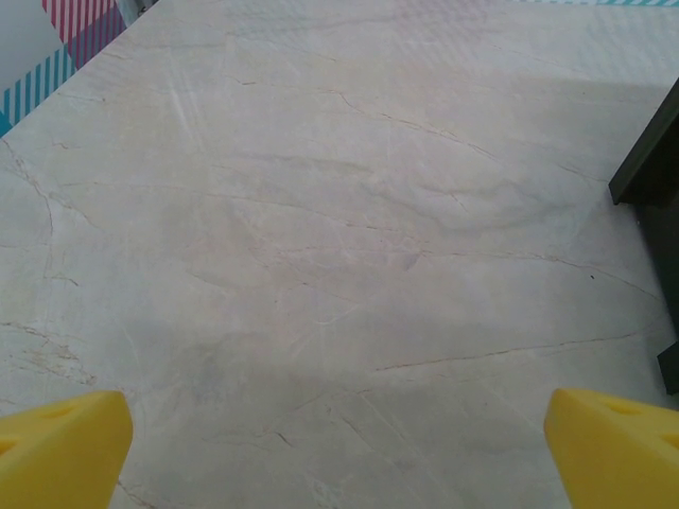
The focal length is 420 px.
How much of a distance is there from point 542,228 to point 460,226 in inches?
1.46

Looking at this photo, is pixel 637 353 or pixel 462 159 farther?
pixel 462 159

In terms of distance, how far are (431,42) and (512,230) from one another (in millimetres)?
184

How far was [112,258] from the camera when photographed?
19.1 centimetres

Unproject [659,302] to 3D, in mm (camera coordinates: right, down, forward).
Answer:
(130, 19, 164)

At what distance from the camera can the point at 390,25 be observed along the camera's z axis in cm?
32.3

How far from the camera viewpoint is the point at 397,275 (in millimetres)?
178

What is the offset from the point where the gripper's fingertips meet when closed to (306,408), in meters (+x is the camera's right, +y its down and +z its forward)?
(-0.010, 0.018, 0.052)

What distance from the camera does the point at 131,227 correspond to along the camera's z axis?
202 millimetres

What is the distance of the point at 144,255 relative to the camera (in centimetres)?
19.1

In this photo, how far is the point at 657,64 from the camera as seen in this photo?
27.2 cm

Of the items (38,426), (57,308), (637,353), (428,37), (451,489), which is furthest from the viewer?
(428,37)

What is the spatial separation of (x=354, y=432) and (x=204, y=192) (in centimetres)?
14.1

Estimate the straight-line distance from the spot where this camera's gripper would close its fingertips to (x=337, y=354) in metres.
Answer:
0.064

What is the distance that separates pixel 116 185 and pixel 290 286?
0.120m

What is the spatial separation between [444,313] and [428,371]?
0.026 meters

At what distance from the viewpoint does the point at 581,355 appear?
0.152 meters

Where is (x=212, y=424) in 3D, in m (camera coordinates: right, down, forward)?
(-0.042, 0.058, 0.143)

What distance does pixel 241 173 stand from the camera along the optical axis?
0.223 metres

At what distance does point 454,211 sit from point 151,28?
0.991 feet

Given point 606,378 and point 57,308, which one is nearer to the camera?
point 606,378

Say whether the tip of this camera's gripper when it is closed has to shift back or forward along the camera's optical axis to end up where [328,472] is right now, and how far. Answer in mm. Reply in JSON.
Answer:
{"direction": "forward", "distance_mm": 40}

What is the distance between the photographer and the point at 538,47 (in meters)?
0.293

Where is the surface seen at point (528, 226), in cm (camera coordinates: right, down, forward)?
(9.0, -1.4, 19.1)

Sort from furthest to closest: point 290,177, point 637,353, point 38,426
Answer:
point 290,177 > point 637,353 > point 38,426

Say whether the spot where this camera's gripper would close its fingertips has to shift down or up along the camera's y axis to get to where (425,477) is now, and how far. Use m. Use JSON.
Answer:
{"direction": "down", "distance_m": 0.035}

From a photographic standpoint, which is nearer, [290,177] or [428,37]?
[290,177]
